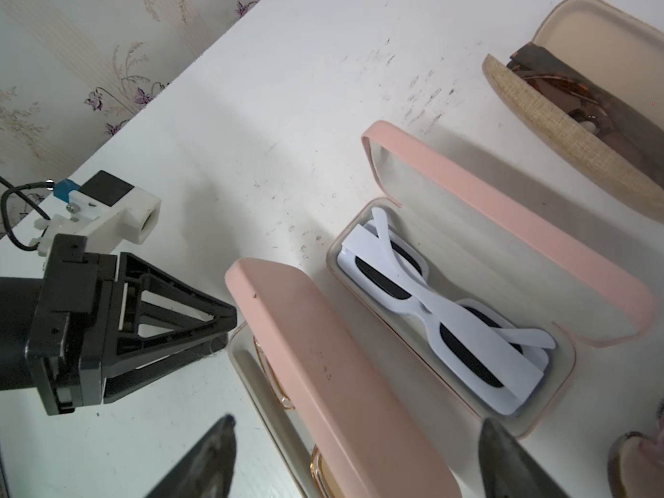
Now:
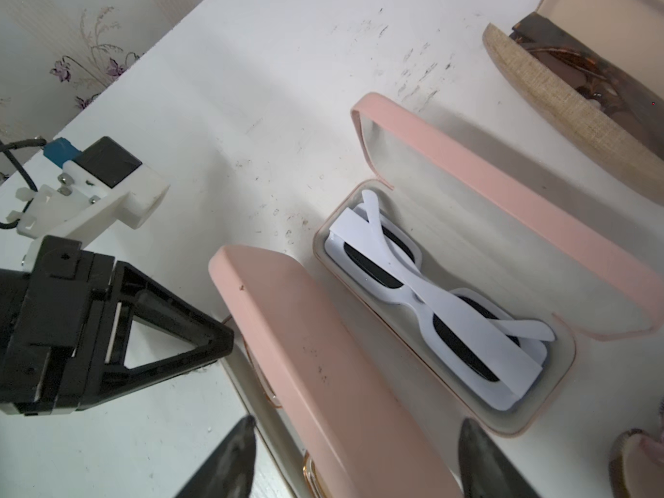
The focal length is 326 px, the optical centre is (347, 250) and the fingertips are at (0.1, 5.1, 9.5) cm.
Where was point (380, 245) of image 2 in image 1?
[389, 258]
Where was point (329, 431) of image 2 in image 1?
[339, 426]
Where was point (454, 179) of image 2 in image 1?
[457, 198]
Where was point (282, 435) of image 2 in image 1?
[290, 435]
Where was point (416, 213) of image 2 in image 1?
[423, 229]
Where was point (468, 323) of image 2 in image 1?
[473, 332]
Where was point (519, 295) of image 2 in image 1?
[521, 305]
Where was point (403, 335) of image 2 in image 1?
[411, 343]
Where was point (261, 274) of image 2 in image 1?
[273, 284]
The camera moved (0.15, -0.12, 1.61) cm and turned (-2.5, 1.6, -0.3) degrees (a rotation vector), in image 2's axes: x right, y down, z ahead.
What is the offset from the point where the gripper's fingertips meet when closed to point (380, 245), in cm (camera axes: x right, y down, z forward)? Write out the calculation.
In image 1: (389, 258)
Lens distortion: small
With the camera's turn undone = (389, 258) rotated by (2.5, -1.6, 0.3) degrees = (380, 244)
Parallax in y = 244 − 245 = -1 px, too small to triangulate
Estimated depth ≈ 21.4 cm
Right of the camera = (x − centre x) × depth ÷ focal length = (380 − 347) × 21.4 ÷ 326 = 2.2 cm
Down from the camera = (y − centre y) × depth ÷ focal length = (245 − 250) × 21.4 ÷ 326 = -0.3 cm
From the fingertips = (right, down, depth) − fingertips = (2.2, -0.3, 21.4) − (0.1, 5.1, 9.5) = (2.1, -5.4, 11.9) cm
Between the fingers? no
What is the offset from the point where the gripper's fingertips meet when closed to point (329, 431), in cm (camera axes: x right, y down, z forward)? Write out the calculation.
In image 1: (339, 426)
Lens distortion: small
With the camera's turn undone = (339, 426) rotated by (2.5, -1.6, 0.3) degrees = (329, 408)
Parallax in y = 408 − 431 = -23 px
Pixels from centre = 408 − 250 = 158 px
Depth = (focal length × move down − pixels from centre × move ahead) ÷ parallax = (326 × (-0.12) − 158 × 1.61) ÷ (-23) = (-39.12 − 254.38) ÷ (-23) = -293.5 ÷ (-23) = 12.8 cm
Right of the camera ≈ -0.7 cm
Down from the camera ≈ 6.7 cm
From the fingertips = (right, down, depth) − fingertips = (-0.7, 6.7, 12.8) − (0.1, 5.1, 9.5) = (-0.8, 1.6, 3.3) cm
Between the fingers? no
